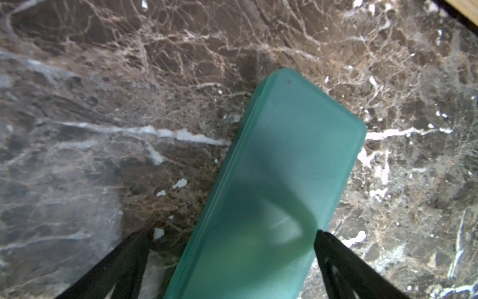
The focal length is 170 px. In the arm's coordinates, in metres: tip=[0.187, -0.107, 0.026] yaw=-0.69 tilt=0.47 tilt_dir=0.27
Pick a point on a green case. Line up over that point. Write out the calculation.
Green case: pixel (248, 257)
Where the gripper would land: (235, 240)
Error right in the image ≈ 0.004 m
Error up in the image ≈ -0.003 m
Image right, in the arm's axes = (cos(yaw), sin(yaw)) = (cos(-0.69), sin(-0.69)) = (0.771, -0.637)
Image up, in the arm's axes = (-sin(yaw), cos(yaw)) = (0.637, 0.771)
Move = error right × image right + error up × image up = 0.004 × (0.771, -0.637) + (-0.003) × (0.637, 0.771) = (0.001, -0.005) m
Target = tip + move = (0.187, -0.107) + (0.001, -0.005) = (0.188, -0.112) m
Length of the move = √(0.001² + (-0.005)²) = 0.005 m
Already lined up (within 0.02 m)? 0.005 < 0.02, so yes
